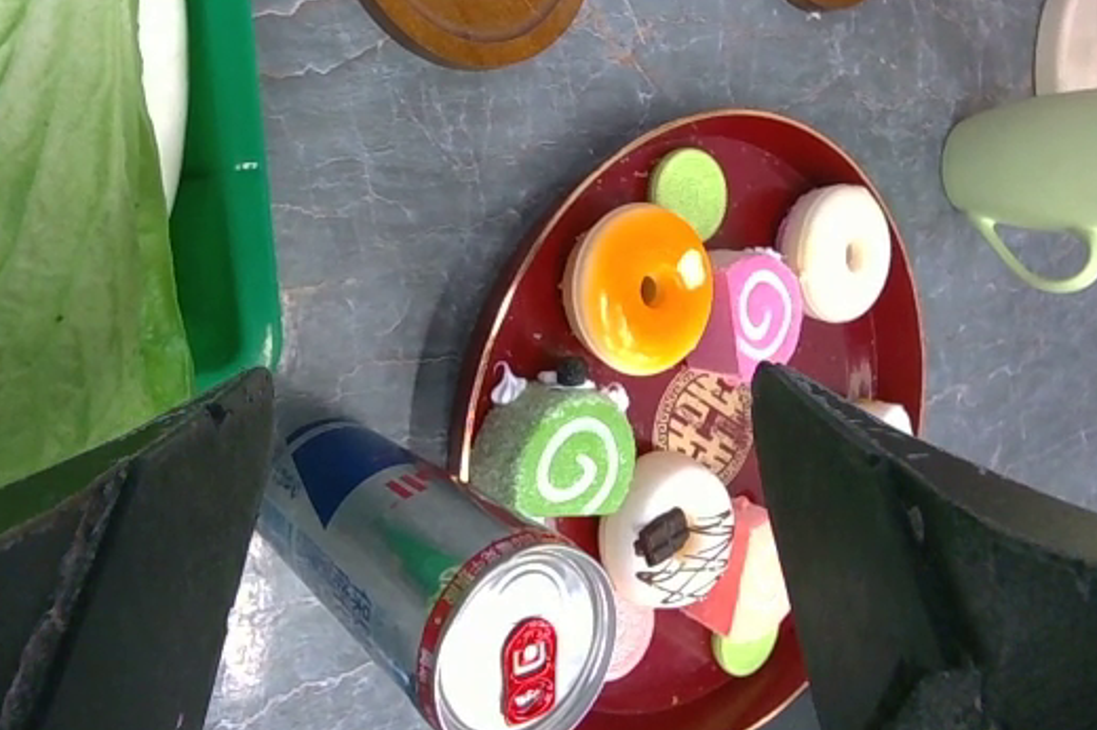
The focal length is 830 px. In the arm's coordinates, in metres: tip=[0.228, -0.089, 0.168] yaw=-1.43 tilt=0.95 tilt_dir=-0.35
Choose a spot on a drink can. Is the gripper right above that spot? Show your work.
Drink can: pixel (488, 615)
Where the gripper would land: (256, 309)
Gap right in the image ≈ 0.013 m
Gap up in the image ≈ -0.058 m
Image right, in the arm's axes = (cos(yaw), sin(yaw)) = (cos(-1.43), sin(-1.43)) = (0.140, -0.990)
Image up, in the arm's axes = (-sin(yaw), cos(yaw)) = (0.990, 0.140)
Move = gap right · image right + gap up · image up = 0.013 · (0.140, -0.990) + (-0.058) · (0.990, 0.140) = (-0.056, -0.021) m
Target = tip + move = (0.228, -0.089) + (-0.056, -0.021) = (0.172, -0.110) m
Length of the move = √((-0.056)² + (-0.021)²) = 0.060 m
Lined up (within 0.02 m)? 0.060 ≥ 0.02, so no
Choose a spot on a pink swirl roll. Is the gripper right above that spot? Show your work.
Pink swirl roll: pixel (754, 325)
Where the gripper would land: (256, 309)
Gap right in the image ≈ 0.208 m
Gap up in the image ≈ -0.018 m
Image right, in the arm's axes = (cos(yaw), sin(yaw)) = (cos(-1.43), sin(-1.43)) = (0.140, -0.990)
Image up, in the arm's axes = (-sin(yaw), cos(yaw)) = (0.990, 0.140)
Move = gap right · image right + gap up · image up = 0.208 · (0.140, -0.990) + (-0.018) · (0.990, 0.140) = (0.011, -0.208) m
Target = tip + move = (0.228, -0.089) + (0.011, -0.208) = (0.239, -0.297) m
Length of the move = √(0.011² + (-0.208)²) = 0.208 m
Lined up (within 0.02 m)? 0.208 ≥ 0.02, so no
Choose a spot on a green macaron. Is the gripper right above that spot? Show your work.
Green macaron: pixel (688, 186)
Where the gripper would land: (256, 309)
Gap right in the image ≈ 0.190 m
Gap up in the image ≈ 0.044 m
Image right, in the arm's axes = (cos(yaw), sin(yaw)) = (cos(-1.43), sin(-1.43)) = (0.140, -0.990)
Image up, in the arm's axes = (-sin(yaw), cos(yaw)) = (0.990, 0.140)
Move = gap right · image right + gap up · image up = 0.190 · (0.140, -0.990) + 0.044 · (0.990, 0.140) = (0.070, -0.182) m
Target = tip + move = (0.228, -0.089) + (0.070, -0.182) = (0.298, -0.271) m
Length of the move = √(0.070² + (-0.182)²) = 0.195 m
Lined up (within 0.02 m)? 0.195 ≥ 0.02, so no
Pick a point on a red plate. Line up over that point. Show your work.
Red plate: pixel (680, 705)
Where the gripper would land: (256, 309)
Gap right in the image ≈ 0.201 m
Gap up in the image ≈ -0.210 m
Image right, in the arm's axes = (cos(yaw), sin(yaw)) = (cos(-1.43), sin(-1.43)) = (0.140, -0.990)
Image up, in the arm's axes = (-sin(yaw), cos(yaw)) = (0.990, 0.140)
Move = gap right · image right + gap up · image up = 0.201 · (0.140, -0.990) + (-0.210) · (0.990, 0.140) = (-0.180, -0.228) m
Target = tip + move = (0.228, -0.089) + (-0.180, -0.228) = (0.048, -0.317) m
Length of the move = √((-0.180)² + (-0.228)²) = 0.290 m
Lined up before moving (within 0.02 m)? 0.290 ≥ 0.02, so no
